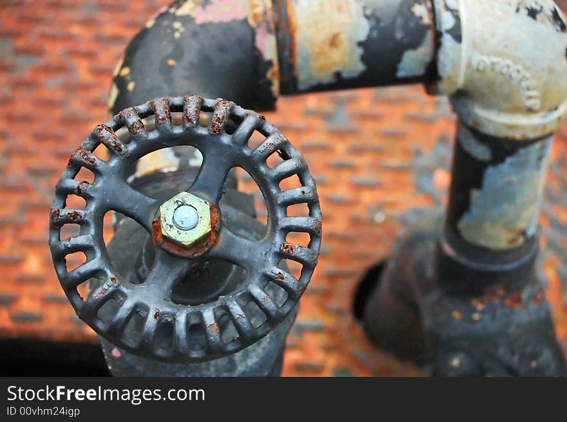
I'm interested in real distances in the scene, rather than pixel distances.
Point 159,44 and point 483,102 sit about 16.4 centimeters from each other.
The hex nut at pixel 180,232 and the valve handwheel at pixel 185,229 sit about 0.2 centimeters from each other.
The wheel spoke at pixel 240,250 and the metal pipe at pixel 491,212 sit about 24.0 centimeters from each other.
